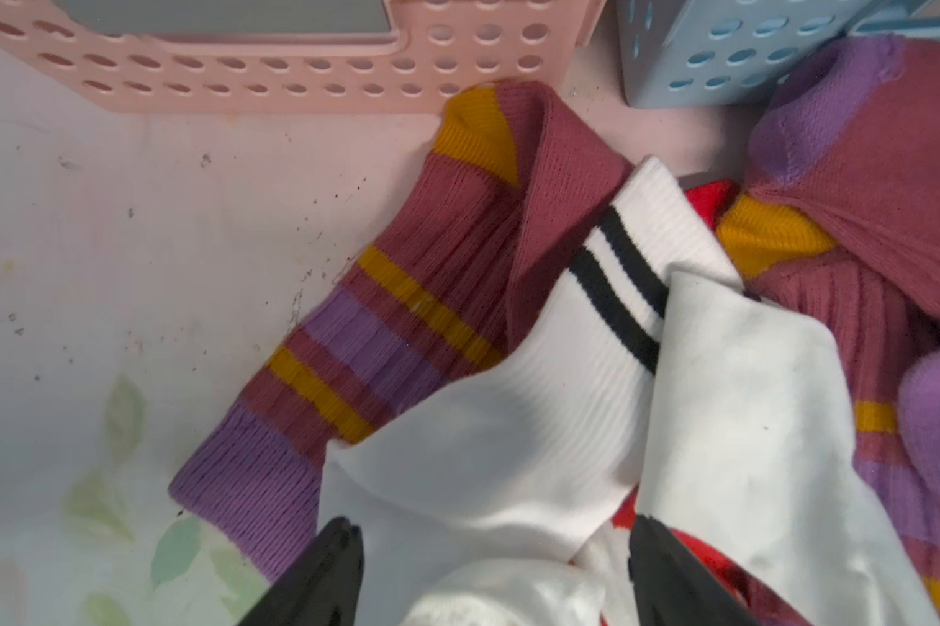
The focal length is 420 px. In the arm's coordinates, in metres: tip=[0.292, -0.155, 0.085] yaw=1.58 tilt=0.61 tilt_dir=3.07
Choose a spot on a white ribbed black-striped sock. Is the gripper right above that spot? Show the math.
White ribbed black-striped sock: at (558, 403)
Spot straight below the gripper: (489, 461)
Gap right in the image ≈ 0.023 m
Gap up in the image ≈ 0.018 m
Image right, in the arm's axes = (cos(yaw), sin(yaw)) = (cos(1.58), sin(1.58)) = (-0.009, 1.000)
Image up, in the arm's axes = (-sin(yaw), cos(yaw)) = (-1.000, -0.009)
Move = gap right × image right + gap up × image up = 0.023 × (-0.009, 1.000) + 0.018 × (-1.000, -0.009) = (-0.018, 0.023) m
Target = tip + move = (0.292, -0.155) + (-0.018, 0.023) = (0.274, -0.132) m
Distance to move = √((-0.018)² + 0.023²) = 0.029 m
Lined up (within 0.02 m)? 0.029 ≥ 0.02, so no
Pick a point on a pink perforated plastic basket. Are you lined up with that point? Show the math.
Pink perforated plastic basket: at (496, 49)
Spot straight below the gripper: (489, 461)
Gap right in the image ≈ 0.001 m
Gap up in the image ≈ 0.125 m
Image right, in the arm's axes = (cos(yaw), sin(yaw)) = (cos(1.58), sin(1.58)) = (-0.009, 1.000)
Image up, in the arm's axes = (-sin(yaw), cos(yaw)) = (-1.000, -0.009)
Move = gap right × image right + gap up × image up = 0.001 × (-0.009, 1.000) + 0.125 × (-1.000, -0.009) = (-0.125, 0.000) m
Target = tip + move = (0.292, -0.155) + (-0.125, 0.000) = (0.167, -0.155) m
Distance to move = √((-0.125)² + 0.000²) = 0.125 m
Lined up (within 0.02 m)? 0.125 ≥ 0.02, so no
